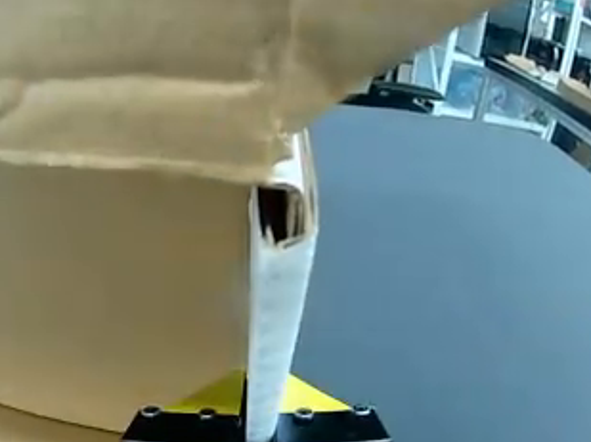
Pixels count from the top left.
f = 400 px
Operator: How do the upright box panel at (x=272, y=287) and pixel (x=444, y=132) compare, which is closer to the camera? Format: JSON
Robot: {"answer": "upright box panel at (x=272, y=287)"}
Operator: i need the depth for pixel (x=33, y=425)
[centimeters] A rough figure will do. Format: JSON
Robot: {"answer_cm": 13}
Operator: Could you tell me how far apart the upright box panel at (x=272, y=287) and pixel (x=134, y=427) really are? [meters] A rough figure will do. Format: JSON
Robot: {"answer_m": 0.05}
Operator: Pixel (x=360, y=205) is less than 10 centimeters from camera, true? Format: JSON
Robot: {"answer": false}
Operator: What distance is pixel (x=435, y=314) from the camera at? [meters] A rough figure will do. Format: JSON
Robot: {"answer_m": 0.22}
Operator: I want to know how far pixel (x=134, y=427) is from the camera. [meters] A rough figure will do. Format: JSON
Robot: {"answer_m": 0.07}
